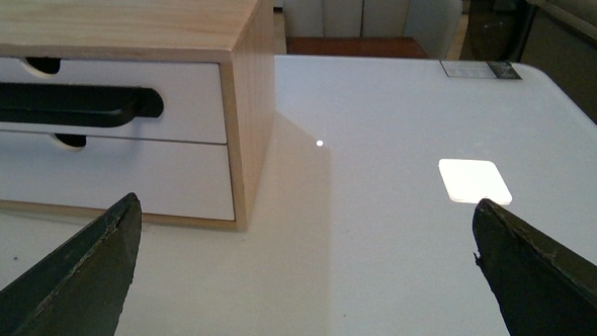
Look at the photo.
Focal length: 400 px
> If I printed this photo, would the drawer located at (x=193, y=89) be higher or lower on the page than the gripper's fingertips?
higher
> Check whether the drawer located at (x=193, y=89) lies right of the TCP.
no
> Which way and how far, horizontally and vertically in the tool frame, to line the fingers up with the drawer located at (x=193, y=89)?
3.0 inches left / 3.1 inches down
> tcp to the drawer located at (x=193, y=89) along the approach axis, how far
9.1 inches
